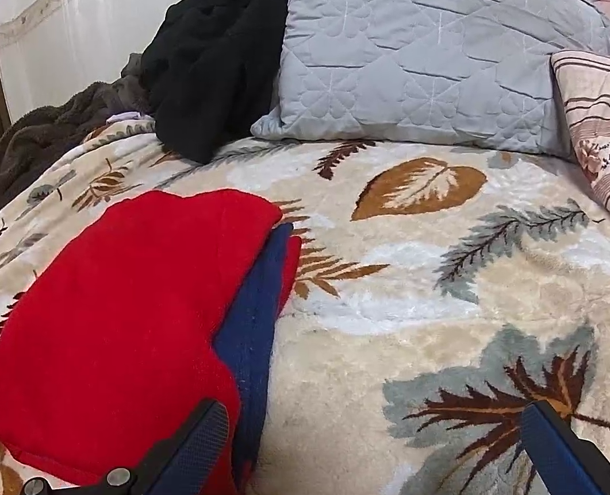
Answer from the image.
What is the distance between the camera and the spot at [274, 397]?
around 7.5 in
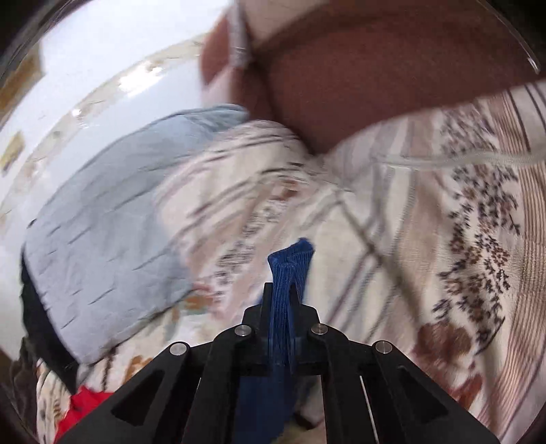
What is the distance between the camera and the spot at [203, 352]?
around 2.6 in
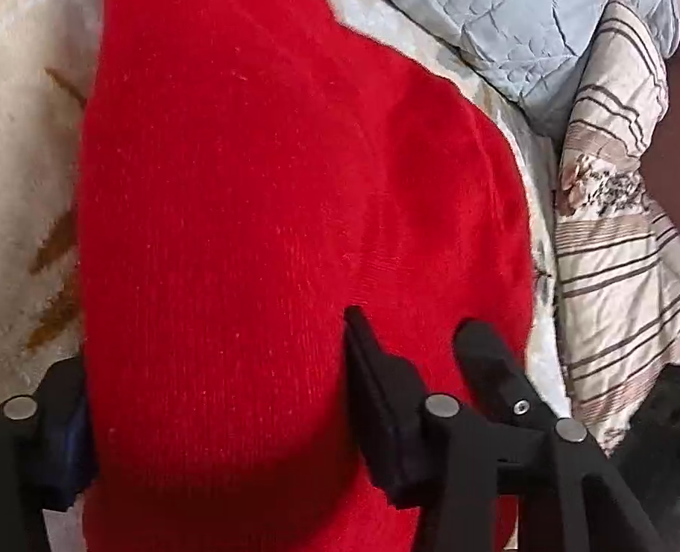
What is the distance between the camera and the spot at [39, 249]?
around 4.6 in
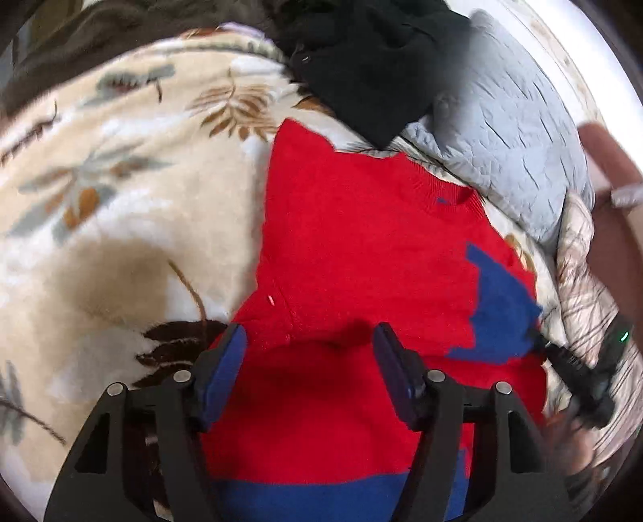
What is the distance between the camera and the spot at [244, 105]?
around 8.8 in
